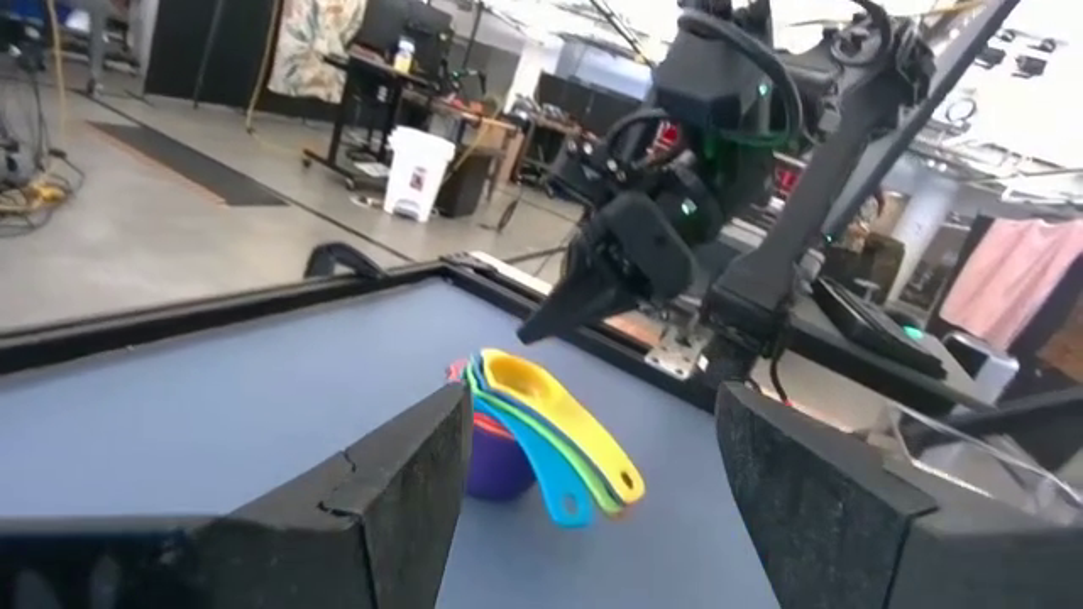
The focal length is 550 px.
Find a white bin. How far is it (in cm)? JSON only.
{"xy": [423, 151], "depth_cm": 388.9}
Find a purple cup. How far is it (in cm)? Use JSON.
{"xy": [501, 472], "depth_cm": 33.5}
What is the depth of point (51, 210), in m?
2.36
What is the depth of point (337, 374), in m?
0.42
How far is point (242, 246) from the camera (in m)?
2.69
